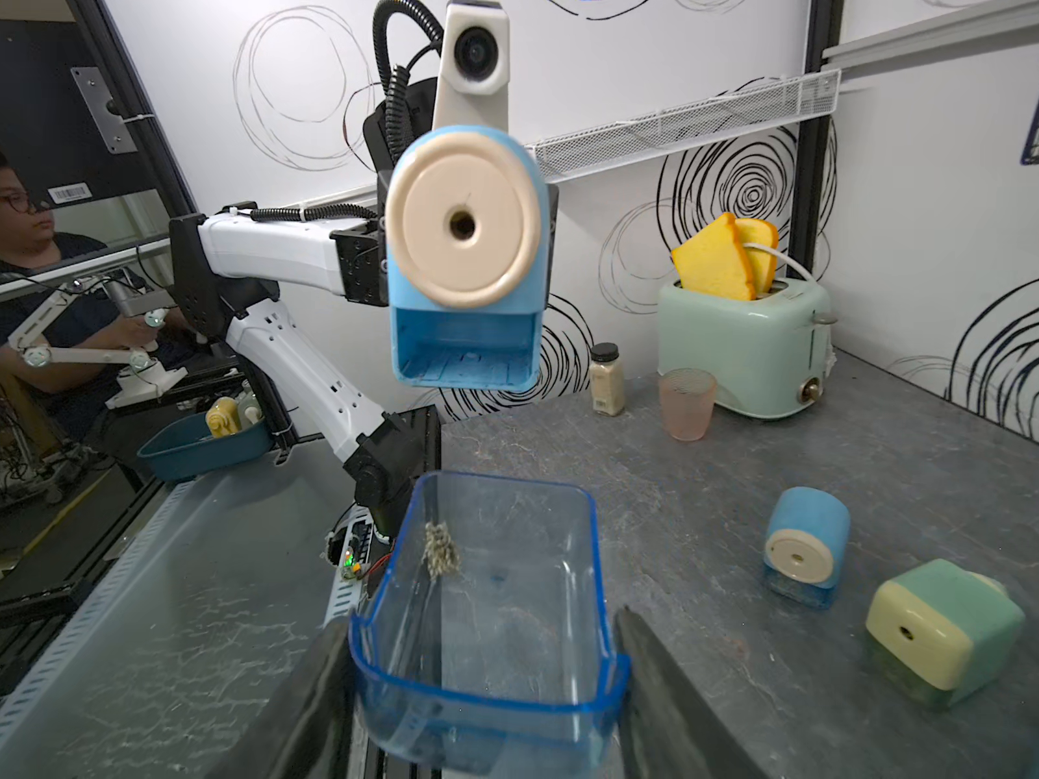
[request] What's the end-to-end length of the cup? [meters]
[reply] 0.098
[request] Depth to the toaster, please. [meters]
[reply] 0.572
[request] What's the camera depth reading for the cup? [meters]
[reply] 0.634
[request] Camera-to-blue sharpener at (807, 531) range? [meters]
[reply] 0.372
